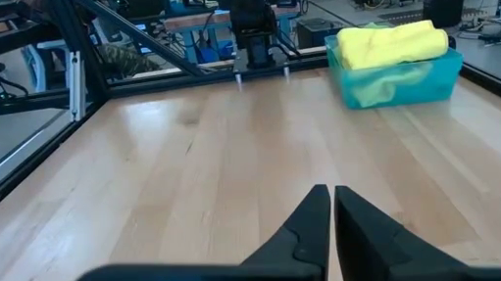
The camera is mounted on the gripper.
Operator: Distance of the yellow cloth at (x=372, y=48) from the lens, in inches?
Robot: 19.5 inches
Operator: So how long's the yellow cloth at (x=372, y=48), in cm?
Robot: 16.5 centimetres
